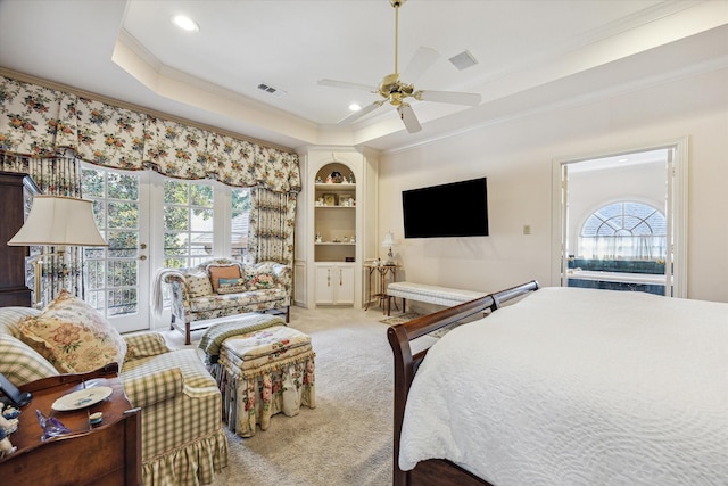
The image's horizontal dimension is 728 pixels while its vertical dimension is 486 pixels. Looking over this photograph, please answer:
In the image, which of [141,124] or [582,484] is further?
[141,124]

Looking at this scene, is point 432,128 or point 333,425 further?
point 432,128

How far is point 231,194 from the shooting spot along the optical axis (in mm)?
4637

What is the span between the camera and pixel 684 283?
9.39 ft

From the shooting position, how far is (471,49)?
2.99 m

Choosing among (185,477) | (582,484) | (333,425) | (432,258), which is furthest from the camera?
(432,258)

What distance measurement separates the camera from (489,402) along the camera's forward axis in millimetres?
977

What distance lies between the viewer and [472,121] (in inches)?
160

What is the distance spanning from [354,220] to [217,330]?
12.3 ft

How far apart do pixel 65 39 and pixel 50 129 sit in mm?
1066

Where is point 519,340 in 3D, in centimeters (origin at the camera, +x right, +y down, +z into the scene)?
(59, 37, 117)

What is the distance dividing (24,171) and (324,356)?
131 inches

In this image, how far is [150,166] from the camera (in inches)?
146

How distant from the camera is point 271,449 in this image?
5.69ft

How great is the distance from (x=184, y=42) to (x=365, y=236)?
3.37 meters

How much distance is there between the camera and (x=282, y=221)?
5172 millimetres

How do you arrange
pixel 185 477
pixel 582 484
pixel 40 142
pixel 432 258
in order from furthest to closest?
pixel 432 258 > pixel 40 142 > pixel 185 477 > pixel 582 484

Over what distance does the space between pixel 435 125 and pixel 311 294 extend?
318cm

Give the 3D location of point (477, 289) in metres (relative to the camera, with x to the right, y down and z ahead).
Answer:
(1.56, 0.64, 4.26)

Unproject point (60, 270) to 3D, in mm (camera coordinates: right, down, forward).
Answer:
(-3035, 273, 3105)

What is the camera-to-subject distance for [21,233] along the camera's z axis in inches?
55.9

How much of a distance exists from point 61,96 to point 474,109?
4.38 m

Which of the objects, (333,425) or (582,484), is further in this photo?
(333,425)
